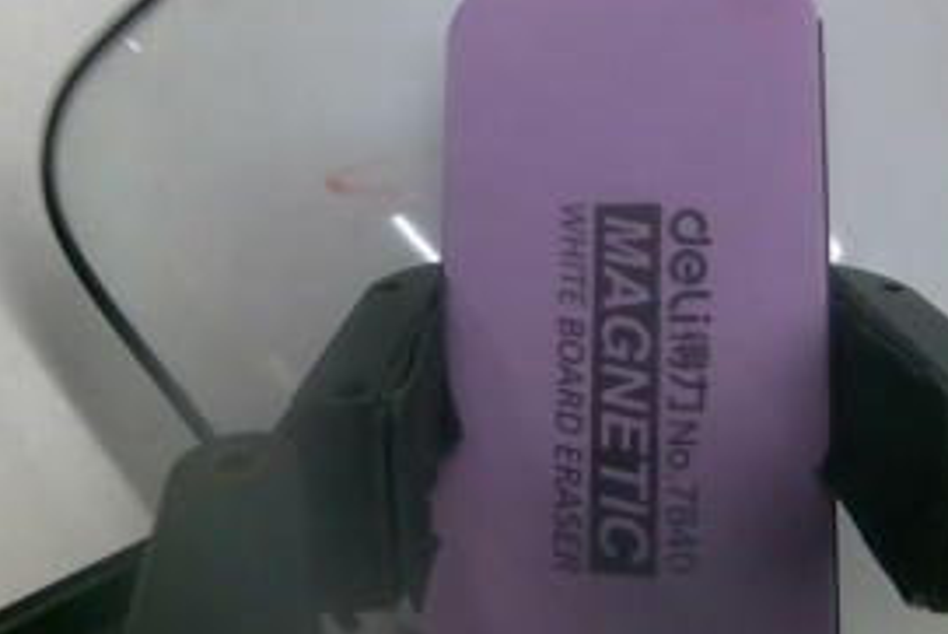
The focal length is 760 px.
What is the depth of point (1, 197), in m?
0.166
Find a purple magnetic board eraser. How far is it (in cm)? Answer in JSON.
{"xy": [631, 583], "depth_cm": 8.0}
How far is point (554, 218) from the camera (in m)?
0.087
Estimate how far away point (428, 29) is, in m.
0.134
